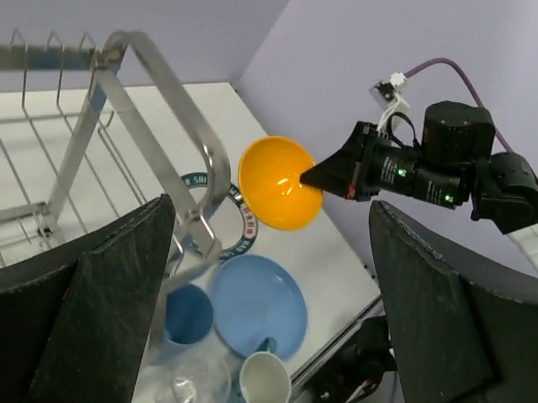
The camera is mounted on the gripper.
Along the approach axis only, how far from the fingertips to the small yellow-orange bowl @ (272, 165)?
around 26.2 centimeters
